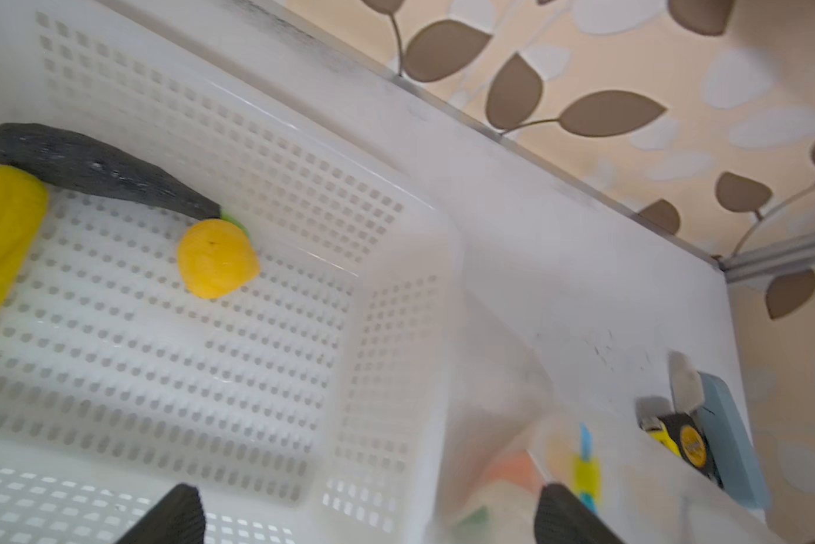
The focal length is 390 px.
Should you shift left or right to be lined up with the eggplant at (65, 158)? Left.
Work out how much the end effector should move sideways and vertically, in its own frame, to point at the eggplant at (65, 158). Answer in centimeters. Left by 20.1cm, then up by 4.1cm.
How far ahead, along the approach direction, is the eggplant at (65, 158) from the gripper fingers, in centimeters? 21.1cm.
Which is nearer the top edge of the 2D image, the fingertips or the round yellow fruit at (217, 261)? The round yellow fruit at (217, 261).
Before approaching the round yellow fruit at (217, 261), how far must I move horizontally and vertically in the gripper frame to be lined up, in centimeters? Left by 10.2cm, then down by 2.0cm.
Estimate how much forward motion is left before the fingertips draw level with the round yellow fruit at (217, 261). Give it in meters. 0.188m.
